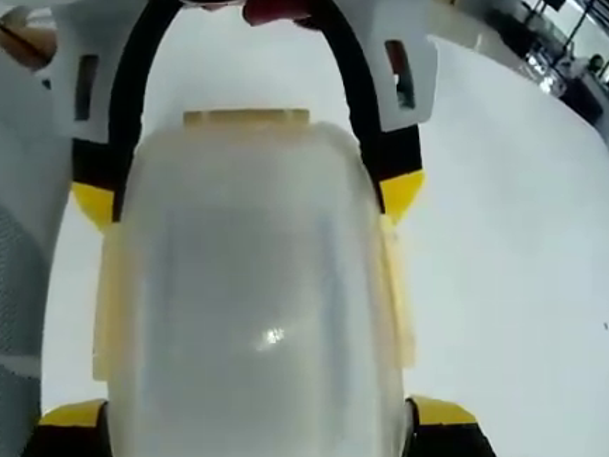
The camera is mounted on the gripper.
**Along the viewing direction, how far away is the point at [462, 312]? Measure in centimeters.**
The point at [462, 312] sits 19 centimeters from the camera.

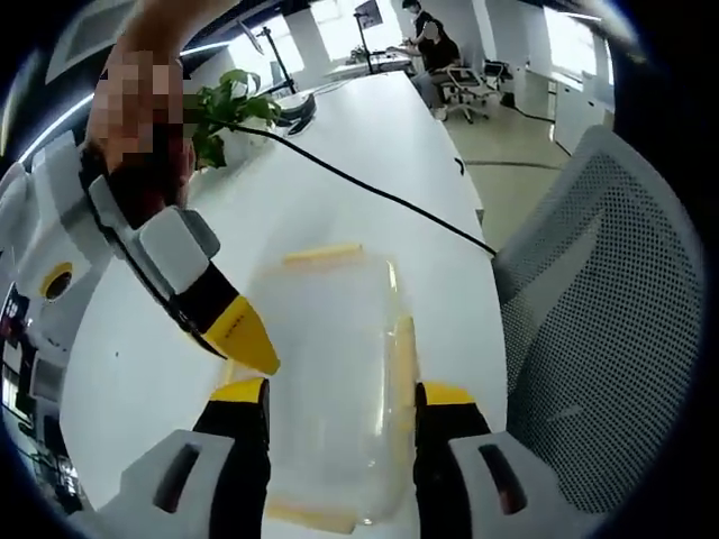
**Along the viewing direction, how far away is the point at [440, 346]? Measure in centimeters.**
The point at [440, 346] sits 18 centimeters from the camera.

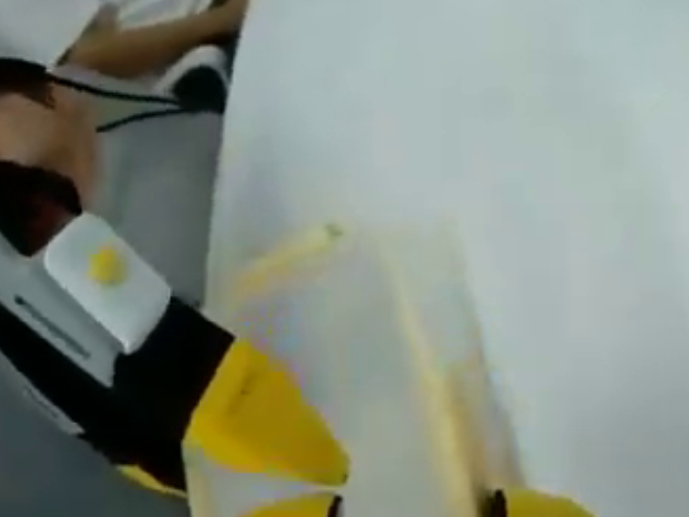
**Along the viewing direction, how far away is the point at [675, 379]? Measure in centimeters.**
The point at [675, 379] sits 14 centimeters from the camera.

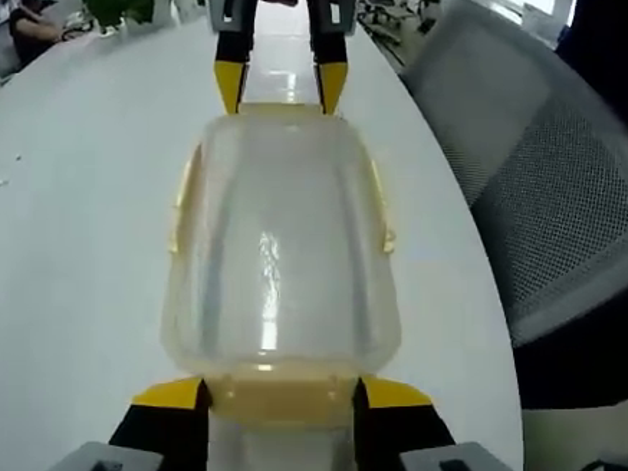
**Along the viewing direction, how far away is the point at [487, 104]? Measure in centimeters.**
The point at [487, 104] sits 31 centimeters from the camera.

